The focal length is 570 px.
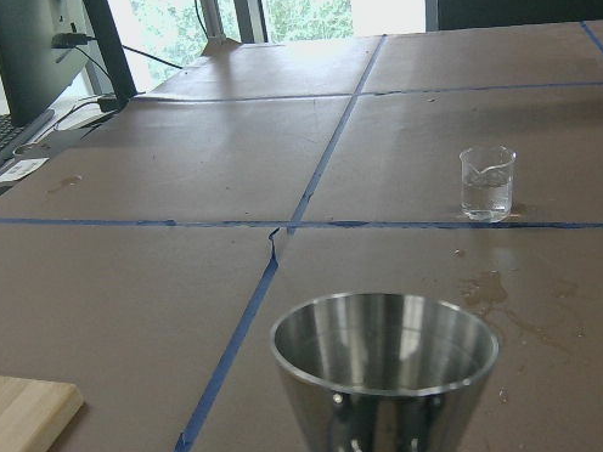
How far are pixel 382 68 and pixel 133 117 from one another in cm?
43.5

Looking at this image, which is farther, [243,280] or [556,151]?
[556,151]

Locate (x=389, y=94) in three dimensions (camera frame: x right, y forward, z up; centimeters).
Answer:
(13.8, 87.8, 20.6)

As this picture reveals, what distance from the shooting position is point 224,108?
92.5 cm

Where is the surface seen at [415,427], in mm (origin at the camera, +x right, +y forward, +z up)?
(37, 180, -65)

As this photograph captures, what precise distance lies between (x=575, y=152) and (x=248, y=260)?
38.6 cm

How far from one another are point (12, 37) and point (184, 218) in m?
0.444

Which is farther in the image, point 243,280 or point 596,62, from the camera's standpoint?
point 596,62

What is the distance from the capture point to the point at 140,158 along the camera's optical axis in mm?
782

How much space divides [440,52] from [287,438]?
0.879 metres

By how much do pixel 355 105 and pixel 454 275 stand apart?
17.96 inches

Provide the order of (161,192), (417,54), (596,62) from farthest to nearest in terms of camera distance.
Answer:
(417,54) → (596,62) → (161,192)

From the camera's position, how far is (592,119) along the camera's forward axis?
0.691 meters

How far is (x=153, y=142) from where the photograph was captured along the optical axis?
0.827m

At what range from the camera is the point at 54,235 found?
621 mm

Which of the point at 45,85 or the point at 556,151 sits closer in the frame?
the point at 556,151

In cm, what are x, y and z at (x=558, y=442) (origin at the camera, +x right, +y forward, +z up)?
(14.6, 31.2, -12.4)

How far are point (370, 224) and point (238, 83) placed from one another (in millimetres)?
584

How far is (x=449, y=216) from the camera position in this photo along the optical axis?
54.1 cm

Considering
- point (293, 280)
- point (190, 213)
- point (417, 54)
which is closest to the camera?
point (293, 280)

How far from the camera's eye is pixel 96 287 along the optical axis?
20.48 inches

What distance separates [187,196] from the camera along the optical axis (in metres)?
0.660

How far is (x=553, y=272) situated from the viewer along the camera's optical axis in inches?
17.45
